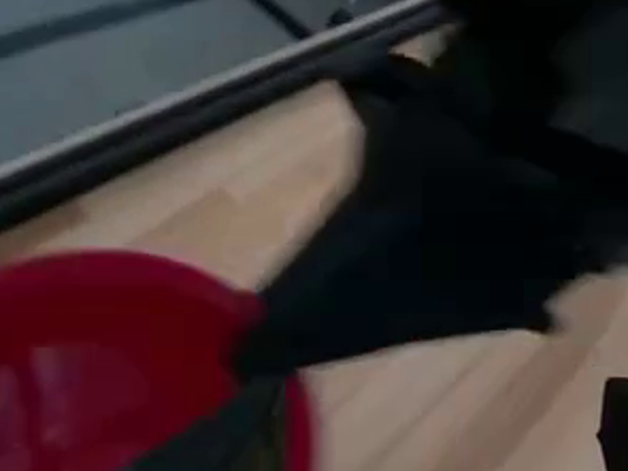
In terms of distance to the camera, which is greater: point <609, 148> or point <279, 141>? Point <279, 141>
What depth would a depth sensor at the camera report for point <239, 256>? Approximately 41.8 cm
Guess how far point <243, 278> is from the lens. Approximately 40.8 cm
